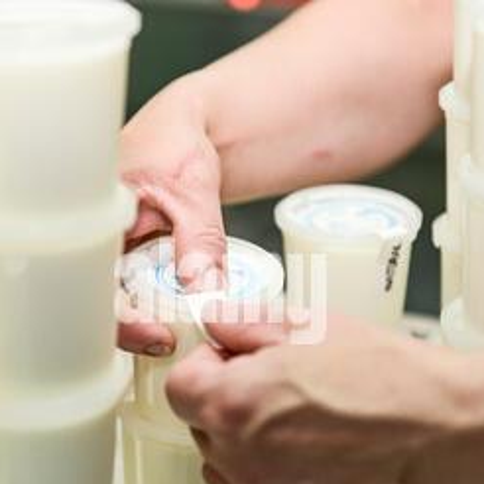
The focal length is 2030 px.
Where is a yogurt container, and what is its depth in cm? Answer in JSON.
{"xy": [178, 311], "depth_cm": 112.8}
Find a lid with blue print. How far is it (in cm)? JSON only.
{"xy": [349, 215], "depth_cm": 133.1}
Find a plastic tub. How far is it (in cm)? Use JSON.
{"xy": [36, 294], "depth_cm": 98.3}
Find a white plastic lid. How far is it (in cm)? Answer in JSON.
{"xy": [32, 231], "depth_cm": 97.0}
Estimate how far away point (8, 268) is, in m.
0.98
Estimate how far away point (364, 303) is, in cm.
129.0
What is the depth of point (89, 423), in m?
1.03
